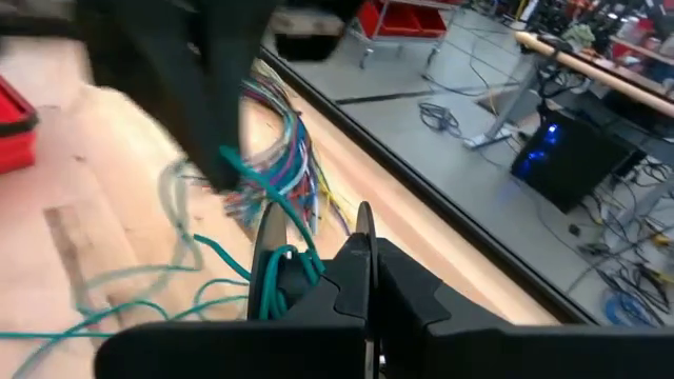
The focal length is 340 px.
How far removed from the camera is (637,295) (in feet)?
5.573

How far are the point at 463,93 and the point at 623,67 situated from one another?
152.3 centimetres

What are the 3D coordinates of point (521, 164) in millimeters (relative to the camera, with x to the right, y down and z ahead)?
(1243, -179, 2301)

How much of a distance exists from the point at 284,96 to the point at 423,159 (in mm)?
1712

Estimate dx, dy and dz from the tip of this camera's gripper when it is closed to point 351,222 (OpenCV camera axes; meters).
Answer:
(0.003, 0.016, 0.263)

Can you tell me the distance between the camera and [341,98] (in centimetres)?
240.0

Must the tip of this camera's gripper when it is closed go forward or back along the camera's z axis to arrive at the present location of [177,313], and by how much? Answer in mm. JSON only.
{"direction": "forward", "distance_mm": 137}

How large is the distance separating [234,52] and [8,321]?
0.757 ft

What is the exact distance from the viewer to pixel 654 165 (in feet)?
6.530

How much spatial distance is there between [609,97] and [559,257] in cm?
103.8

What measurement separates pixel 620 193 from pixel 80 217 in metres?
2.897

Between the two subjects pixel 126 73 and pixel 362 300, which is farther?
pixel 126 73

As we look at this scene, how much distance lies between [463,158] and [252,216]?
2153mm

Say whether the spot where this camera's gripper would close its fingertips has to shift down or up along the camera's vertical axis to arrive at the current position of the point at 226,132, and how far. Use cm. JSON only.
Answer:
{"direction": "up", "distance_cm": 3.9}

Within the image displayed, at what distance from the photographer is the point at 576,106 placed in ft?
6.833

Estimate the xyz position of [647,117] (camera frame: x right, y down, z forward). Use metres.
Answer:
(1.702, -0.407, 1.862)

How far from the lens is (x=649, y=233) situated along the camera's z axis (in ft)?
7.104

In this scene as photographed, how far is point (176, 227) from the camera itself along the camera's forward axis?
0.983ft

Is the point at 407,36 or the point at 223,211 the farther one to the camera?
the point at 407,36

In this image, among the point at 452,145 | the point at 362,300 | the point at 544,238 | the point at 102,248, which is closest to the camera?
the point at 362,300

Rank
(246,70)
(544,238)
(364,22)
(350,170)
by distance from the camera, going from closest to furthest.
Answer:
1. (246,70)
2. (350,170)
3. (544,238)
4. (364,22)

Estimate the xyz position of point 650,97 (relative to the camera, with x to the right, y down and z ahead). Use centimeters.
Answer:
(149.8, -45.1, 162.4)

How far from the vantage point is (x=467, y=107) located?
118.84 inches

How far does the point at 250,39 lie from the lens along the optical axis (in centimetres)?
13.2

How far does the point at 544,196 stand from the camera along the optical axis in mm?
2217

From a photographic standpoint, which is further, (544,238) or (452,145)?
(452,145)

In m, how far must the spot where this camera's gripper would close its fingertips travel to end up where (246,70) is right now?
0.081
